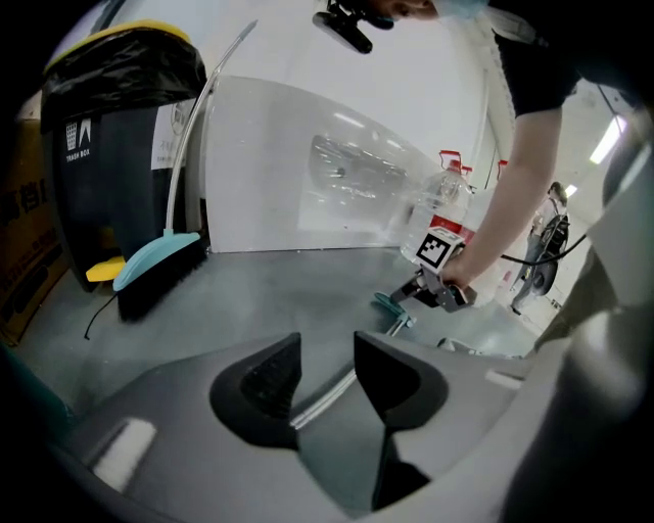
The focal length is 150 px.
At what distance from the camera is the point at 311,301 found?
0.353 metres

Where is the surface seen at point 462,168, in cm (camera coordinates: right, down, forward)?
(56.0, -39.2, 47.2)

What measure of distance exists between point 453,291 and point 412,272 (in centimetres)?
39.5

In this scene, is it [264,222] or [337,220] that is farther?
[337,220]

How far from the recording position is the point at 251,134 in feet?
0.973

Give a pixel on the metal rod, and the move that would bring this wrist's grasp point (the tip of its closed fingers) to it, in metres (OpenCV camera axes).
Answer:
[330,398], offset (-0.007, 0.155, 0.075)

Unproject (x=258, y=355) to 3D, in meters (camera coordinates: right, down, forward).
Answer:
(-0.038, 0.051, 0.070)

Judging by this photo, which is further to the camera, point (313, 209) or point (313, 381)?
point (313, 209)

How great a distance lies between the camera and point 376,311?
1.222 feet

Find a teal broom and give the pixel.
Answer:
(152, 262)

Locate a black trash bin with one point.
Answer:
[111, 152]

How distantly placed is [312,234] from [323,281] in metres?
0.194

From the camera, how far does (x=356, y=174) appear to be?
48.9cm

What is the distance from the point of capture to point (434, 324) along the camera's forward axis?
372 mm

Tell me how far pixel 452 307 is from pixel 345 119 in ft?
1.835

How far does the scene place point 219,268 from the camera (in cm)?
36.7

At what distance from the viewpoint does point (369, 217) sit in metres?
0.623

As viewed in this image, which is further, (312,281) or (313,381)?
(312,281)

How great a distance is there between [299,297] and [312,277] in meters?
0.089

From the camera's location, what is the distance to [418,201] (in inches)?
26.34
